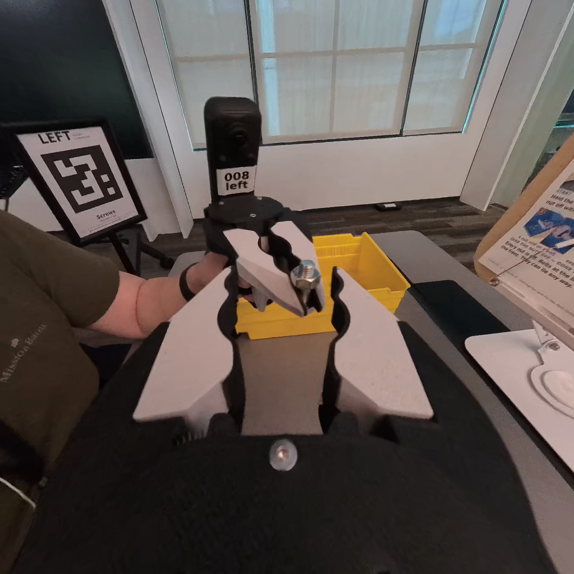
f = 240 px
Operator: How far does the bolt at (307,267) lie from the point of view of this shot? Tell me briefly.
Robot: Approximately 143 millimeters.
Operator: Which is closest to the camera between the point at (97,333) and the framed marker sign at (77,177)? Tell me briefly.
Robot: Looks like the framed marker sign at (77,177).
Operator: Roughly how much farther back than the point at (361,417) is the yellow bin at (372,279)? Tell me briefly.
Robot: It's 451 millimeters deeper.
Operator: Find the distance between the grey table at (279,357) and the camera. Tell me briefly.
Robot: The camera is 416 millimeters from the grey table at (279,357).
